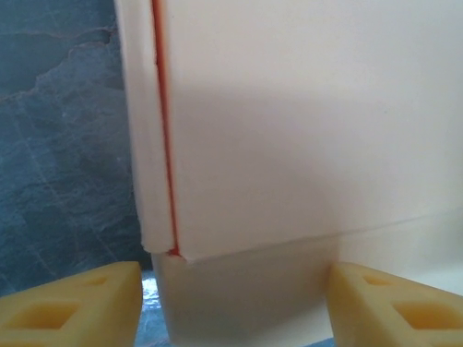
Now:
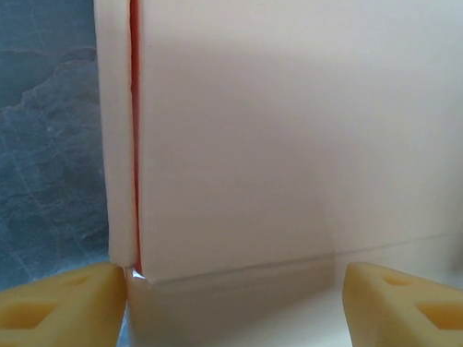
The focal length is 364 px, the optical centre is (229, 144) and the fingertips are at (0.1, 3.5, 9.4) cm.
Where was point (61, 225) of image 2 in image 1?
[79, 216]
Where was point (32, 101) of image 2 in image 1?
[47, 86]
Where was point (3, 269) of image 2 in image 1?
[20, 264]
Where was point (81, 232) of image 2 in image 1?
[100, 223]
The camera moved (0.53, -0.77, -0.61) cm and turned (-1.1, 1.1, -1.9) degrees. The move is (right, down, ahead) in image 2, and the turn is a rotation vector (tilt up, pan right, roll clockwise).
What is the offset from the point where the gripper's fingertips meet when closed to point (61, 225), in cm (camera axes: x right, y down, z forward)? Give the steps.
Match in image 1: (79, 216)
Lens distortion: small
With the camera's turn undone = (79, 216) rotated by (1.1, -1.1, 1.9) degrees = (69, 204)
Shift in y = 204 - 225 = -21 px
Pixels from centre = 204 - 144 = 60 px
Depth = (focal length * move down - pixels from centre * move ahead) / shift = (364 * (-0.77) - 60 * (-0.61)) / (-21) = (-280.28 - (-36.6)) / (-21) = -243.68 / (-21) = 11.6 cm
Right of the camera = (x - centre x) * depth / focal length = (61 - 229) * 11.6 / 364 = -5.4 cm
Down from the camera = (y - centre y) * depth / focal length = (225 - 144) * 11.6 / 364 = 2.6 cm
From the fingertips = (right, down, depth) - fingertips = (-5.4, 2.6, 11.6) - (0.1, 3.5, 9.4) = (-5.5, -0.9, 2.2) cm
Would closing now pinch that exact spot? no
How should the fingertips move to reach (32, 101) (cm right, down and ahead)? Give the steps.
Match in image 1: (47, 86)
Lens distortion: small
With the camera's turn undone = (47, 86) rotated by (1.1, -1.1, 1.9) degrees = (40, 72)
Shift in y = 72 - 101 = -29 px
Pixels from centre = 72 - 144 = -72 px
Depth = (focal length * move down - pixels from centre * move ahead) / shift = (364 * (-0.77) - (-72) * (-0.61)) / (-29) = (-280.28 - 43.92) / (-29) = -324.2 / (-29) = 11.2 cm
Right of the camera = (x - centre x) * depth / focal length = (32 - 229) * 11.2 / 364 = -6.1 cm
Down from the camera = (y - centre y) * depth / focal length = (101 - 144) * 11.2 / 364 = -1.3 cm
From the fingertips = (right, down, depth) - fingertips = (-6.1, -1.3, 11.2) - (0.1, 3.5, 9.4) = (-6.2, -4.8, 1.8) cm
Would closing now pinch that exact spot? no
